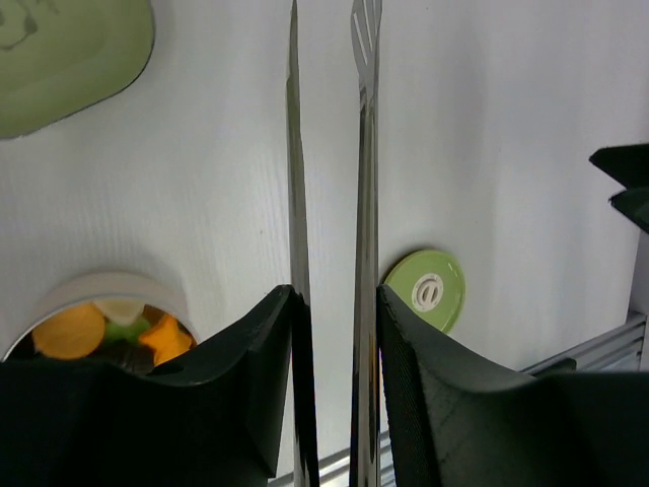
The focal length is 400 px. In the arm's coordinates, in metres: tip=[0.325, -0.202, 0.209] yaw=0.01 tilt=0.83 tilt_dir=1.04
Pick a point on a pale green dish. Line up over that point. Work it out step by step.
Pale green dish: at (71, 53)
Spot straight below the gripper: (217, 229)
Offset right in the picture: about -0.086 m
Offset up in the picture: about 0.119 m
Picture right, in the arm's axes = (cos(yaw), sin(yaw)) = (cos(0.01), sin(0.01)) = (1.000, 0.010)
Picture up, in the arm's axes = (-sin(yaw), cos(yaw)) = (-0.010, 1.000)
Move = offset right * picture right + offset up * picture up = -0.086 * (1.000, 0.010) + 0.119 * (-0.010, 1.000) = (-0.087, 0.118) m
Target = tip + move = (0.325, -0.202) + (-0.087, 0.118) = (0.238, -0.084) m
Length of the move = sqrt((-0.087)^2 + 0.118^2) = 0.147 m
Lined up to begin with (within 0.02 m)? 0.147 >= 0.02, so no
